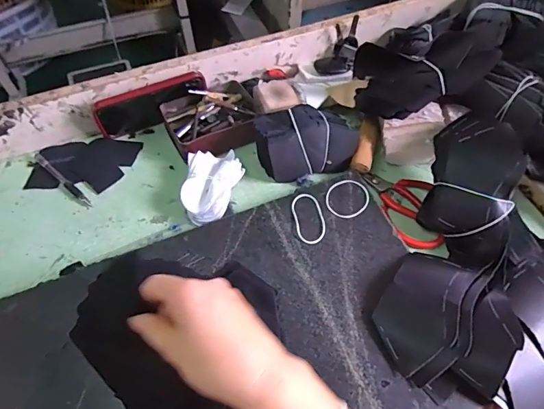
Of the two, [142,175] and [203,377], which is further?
[142,175]

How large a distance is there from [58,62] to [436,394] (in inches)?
86.01

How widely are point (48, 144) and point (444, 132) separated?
56.1cm

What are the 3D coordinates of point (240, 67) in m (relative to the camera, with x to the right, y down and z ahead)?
(-0.048, -0.212, 0.613)

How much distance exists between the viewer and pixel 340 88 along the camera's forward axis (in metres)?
0.597

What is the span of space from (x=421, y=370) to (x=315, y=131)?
0.981ft

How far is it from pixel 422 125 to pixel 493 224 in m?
0.157

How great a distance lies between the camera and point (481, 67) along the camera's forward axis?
48.7cm

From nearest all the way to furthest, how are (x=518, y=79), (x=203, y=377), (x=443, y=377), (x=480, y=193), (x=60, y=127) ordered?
(x=203, y=377), (x=443, y=377), (x=480, y=193), (x=518, y=79), (x=60, y=127)

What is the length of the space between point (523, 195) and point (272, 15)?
5.192 ft

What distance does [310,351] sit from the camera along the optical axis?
1.339 ft

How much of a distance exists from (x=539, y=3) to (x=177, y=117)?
1.952ft

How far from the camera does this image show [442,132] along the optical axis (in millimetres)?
498

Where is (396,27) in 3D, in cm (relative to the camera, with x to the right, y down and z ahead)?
(20.9, -29.8, 66.5)

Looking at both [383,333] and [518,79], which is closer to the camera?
[383,333]

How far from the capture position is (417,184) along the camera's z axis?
0.542 meters

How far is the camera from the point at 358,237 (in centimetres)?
48.0

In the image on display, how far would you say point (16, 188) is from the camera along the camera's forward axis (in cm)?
56.0

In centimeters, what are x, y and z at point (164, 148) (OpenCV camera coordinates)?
(-16.2, -8.4, 59.2)

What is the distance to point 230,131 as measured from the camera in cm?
57.0

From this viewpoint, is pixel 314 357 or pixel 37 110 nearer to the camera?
pixel 314 357

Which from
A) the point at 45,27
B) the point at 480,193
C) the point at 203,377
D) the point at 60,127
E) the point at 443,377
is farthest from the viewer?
the point at 45,27

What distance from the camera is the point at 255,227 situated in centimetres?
49.1
